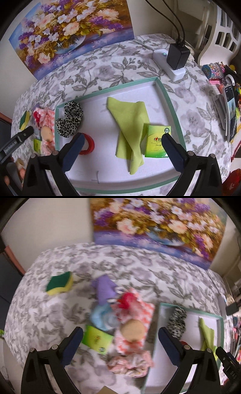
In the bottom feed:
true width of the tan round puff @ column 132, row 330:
4.9 cm
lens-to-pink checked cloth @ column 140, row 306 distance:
18.4 cm
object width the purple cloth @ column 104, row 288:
5.3 cm
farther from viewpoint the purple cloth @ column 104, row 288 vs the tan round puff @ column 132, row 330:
the purple cloth
